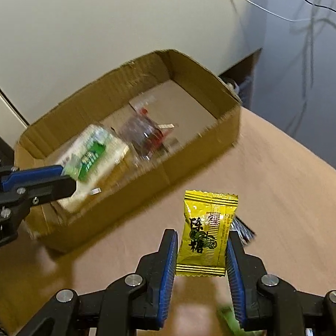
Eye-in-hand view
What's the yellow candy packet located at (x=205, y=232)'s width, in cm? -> 2.3 centimetres.
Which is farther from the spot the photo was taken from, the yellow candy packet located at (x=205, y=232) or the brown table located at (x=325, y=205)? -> The brown table.
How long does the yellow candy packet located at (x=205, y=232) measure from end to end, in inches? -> 1.8 inches.
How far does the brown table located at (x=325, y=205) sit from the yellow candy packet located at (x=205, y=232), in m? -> 0.175 metres.
